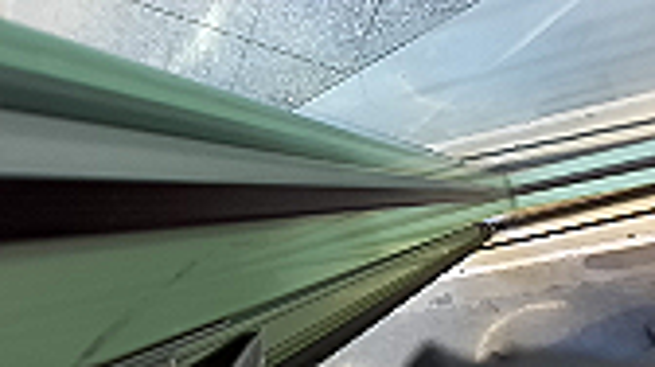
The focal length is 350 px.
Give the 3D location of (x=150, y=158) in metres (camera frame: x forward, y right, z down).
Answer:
(0.155, -0.077, -0.011)

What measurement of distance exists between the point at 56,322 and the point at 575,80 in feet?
3.521

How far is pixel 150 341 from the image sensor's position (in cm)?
17.0

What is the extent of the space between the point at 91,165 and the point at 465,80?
1028 mm

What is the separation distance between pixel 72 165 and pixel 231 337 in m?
0.102

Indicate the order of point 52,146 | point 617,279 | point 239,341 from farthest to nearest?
point 617,279 → point 239,341 → point 52,146

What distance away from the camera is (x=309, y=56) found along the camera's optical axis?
1.139 metres

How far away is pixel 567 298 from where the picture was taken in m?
0.865

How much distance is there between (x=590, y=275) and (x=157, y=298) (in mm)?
996

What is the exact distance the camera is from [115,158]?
0.142 metres

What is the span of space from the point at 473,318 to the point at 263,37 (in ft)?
3.517

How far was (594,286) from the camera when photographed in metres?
0.841

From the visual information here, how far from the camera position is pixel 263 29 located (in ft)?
3.801

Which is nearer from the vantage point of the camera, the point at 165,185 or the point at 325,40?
the point at 165,185

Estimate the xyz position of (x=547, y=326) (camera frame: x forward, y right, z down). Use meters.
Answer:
(0.882, 0.555, 0.358)

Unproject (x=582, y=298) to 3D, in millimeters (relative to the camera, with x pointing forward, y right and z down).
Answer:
(850, 620, 279)

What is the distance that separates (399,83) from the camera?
107.6 centimetres

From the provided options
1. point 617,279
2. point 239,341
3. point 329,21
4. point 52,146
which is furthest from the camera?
point 329,21

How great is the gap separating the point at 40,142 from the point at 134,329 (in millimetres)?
94

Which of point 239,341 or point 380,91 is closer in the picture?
point 239,341

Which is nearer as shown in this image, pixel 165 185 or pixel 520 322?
pixel 165 185

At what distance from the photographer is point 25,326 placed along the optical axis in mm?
132

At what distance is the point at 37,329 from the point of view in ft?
0.443
